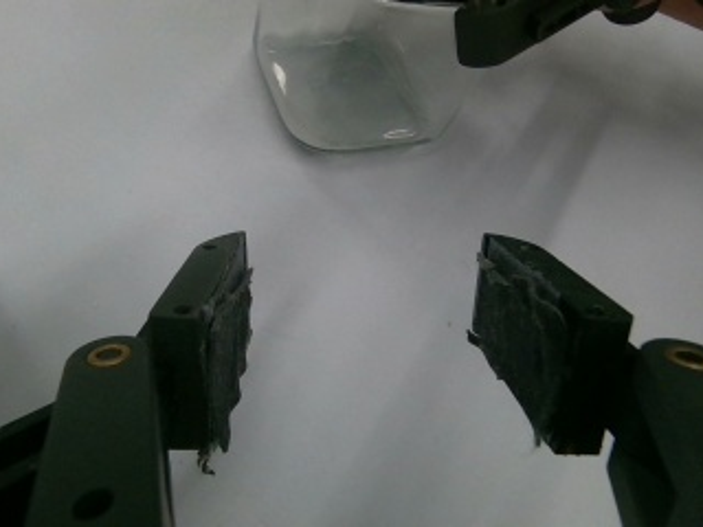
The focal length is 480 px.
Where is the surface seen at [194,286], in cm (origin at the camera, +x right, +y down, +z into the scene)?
(-2.6, 0.4, 7.9)

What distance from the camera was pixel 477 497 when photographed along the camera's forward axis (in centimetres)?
15.3

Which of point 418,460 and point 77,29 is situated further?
point 77,29

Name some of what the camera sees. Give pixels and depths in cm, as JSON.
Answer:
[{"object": "container", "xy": [356, 84], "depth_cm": 20.9}]

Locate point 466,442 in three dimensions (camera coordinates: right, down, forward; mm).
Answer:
(37, 59, 159)

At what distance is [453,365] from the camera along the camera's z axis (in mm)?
169

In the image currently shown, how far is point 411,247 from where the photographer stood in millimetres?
184

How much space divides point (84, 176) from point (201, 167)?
0.04m

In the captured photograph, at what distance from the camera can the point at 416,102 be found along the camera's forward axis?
21.7 centimetres

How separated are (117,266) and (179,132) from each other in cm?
5.6

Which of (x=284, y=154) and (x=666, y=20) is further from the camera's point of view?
(x=666, y=20)

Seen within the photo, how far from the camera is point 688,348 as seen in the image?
0.243 feet

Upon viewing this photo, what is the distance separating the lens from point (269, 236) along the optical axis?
164 millimetres

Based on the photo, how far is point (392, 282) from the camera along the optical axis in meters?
0.17

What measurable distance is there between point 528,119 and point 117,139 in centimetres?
18.7

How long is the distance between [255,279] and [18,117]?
0.10 meters

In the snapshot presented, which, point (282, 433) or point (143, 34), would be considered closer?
point (282, 433)

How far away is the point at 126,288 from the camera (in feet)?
0.46
